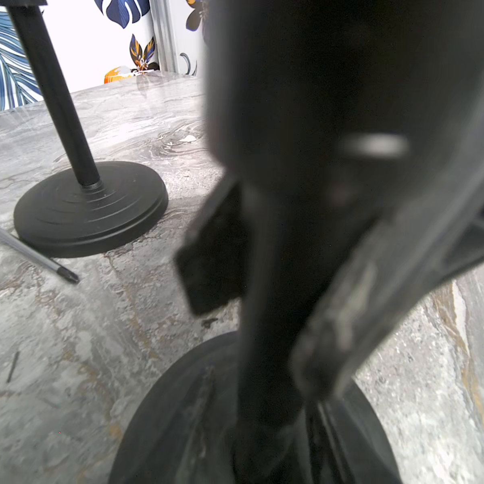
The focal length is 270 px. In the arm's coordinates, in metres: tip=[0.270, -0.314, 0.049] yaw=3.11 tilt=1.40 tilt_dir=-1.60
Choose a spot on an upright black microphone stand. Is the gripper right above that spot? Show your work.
Upright black microphone stand: at (90, 205)
Where the gripper would land: (259, 429)
Offset right in the image: about -0.131 m
Offset up in the image: about 0.131 m
Image right, in the arm's axes = (cos(yaw), sin(yaw)) = (cos(3.11), sin(3.11)) = (-1.000, 0.032)
Image up, in the arm's axes = (-sin(yaw), cos(yaw)) = (-0.032, -1.000)
Move = offset right * image right + offset up * image up = -0.131 * (-1.000, 0.032) + 0.131 * (-0.032, -1.000) = (0.127, -0.135) m
Target = tip + move = (0.270, -0.314) + (0.127, -0.135) = (0.397, -0.449) m
Distance to move = sqrt(0.127^2 + (-0.135)^2) = 0.185 m
Lined up (within 0.02 m)? 0.185 >= 0.02, so no
